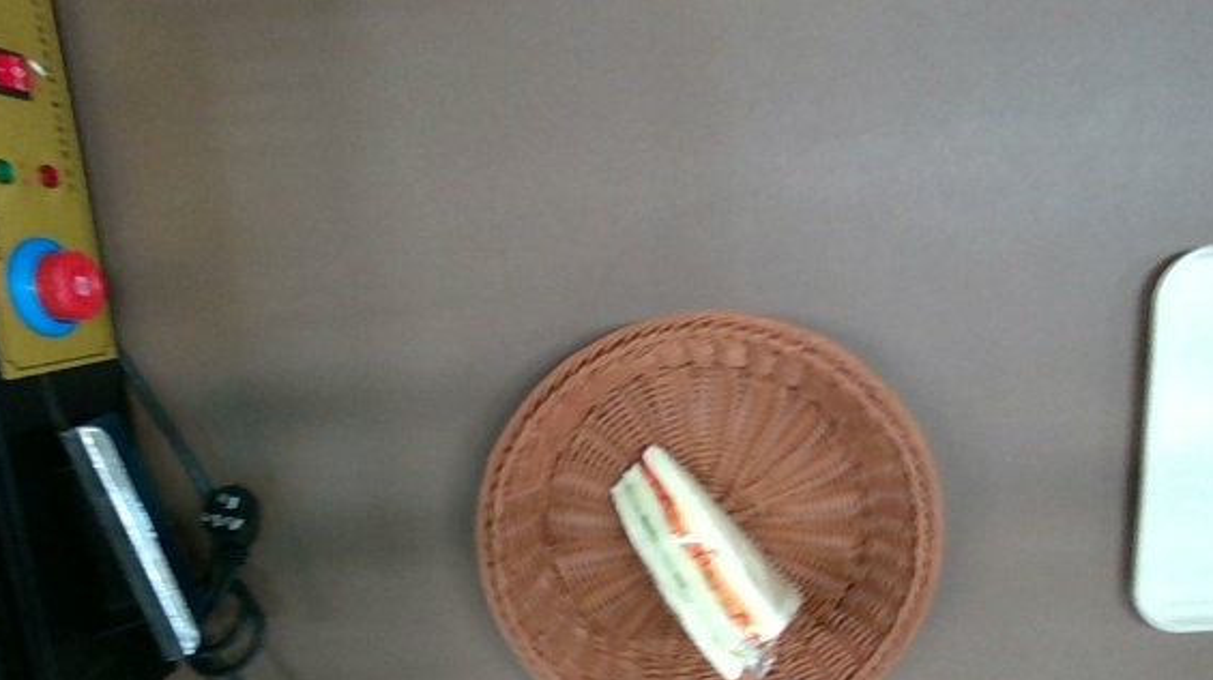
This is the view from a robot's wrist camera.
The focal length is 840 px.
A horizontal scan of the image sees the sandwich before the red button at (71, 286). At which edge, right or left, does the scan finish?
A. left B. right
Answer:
A
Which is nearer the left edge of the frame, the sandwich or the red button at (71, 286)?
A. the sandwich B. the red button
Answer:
B
